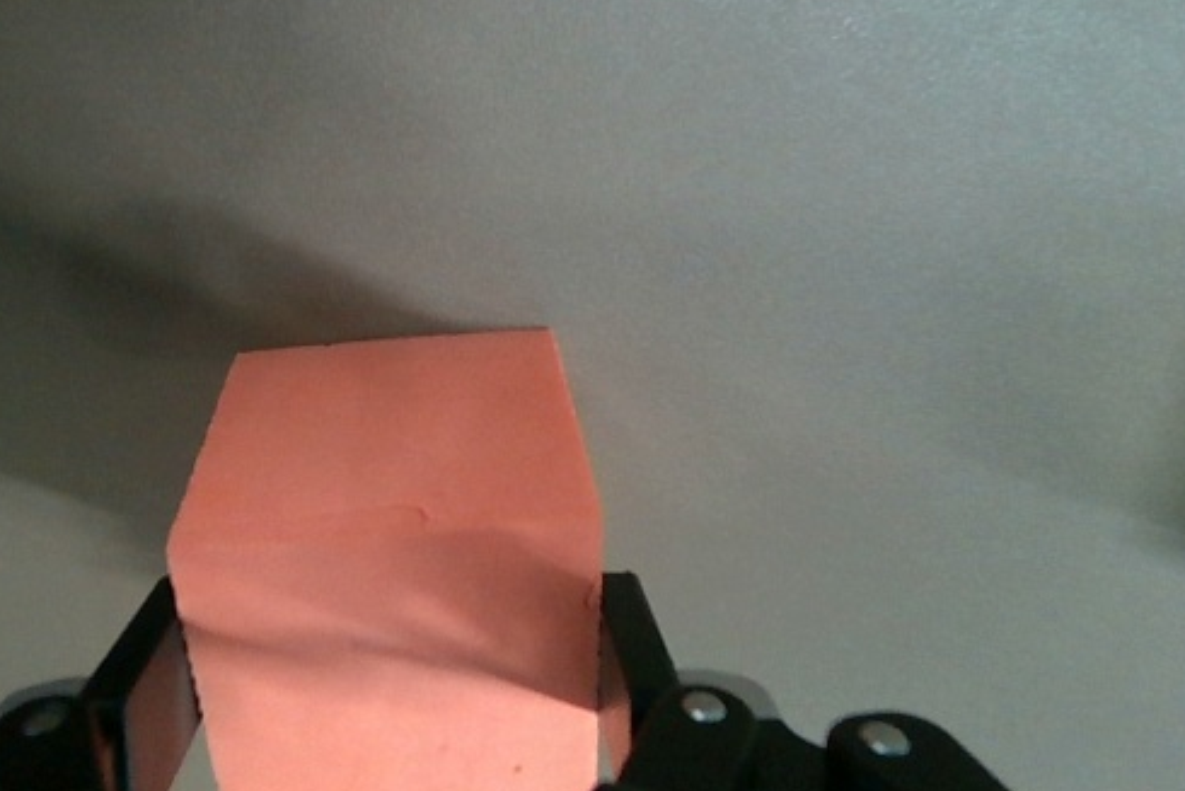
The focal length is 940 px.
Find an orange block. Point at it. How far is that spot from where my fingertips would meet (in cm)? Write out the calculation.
Where the fingertips would meet: pixel (401, 608), depth: about 16.4 cm
Orange block: pixel (385, 547), depth: about 12.9 cm
Ahead = object depth - fingertip depth = 12.9 - 16.4 = -3.5 cm
Right of the fingertips: about 0.0 cm
Down from the fingertips: about -2.1 cm
Total distance = sqrt(ahead^2 + right^2 + down^2) = sqrt((-3.5)^2 + 0.0^2 + (-2.1)^2) = 4.1 cm
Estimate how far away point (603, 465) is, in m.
0.197
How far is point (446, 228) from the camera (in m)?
0.174
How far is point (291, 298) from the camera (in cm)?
17.9
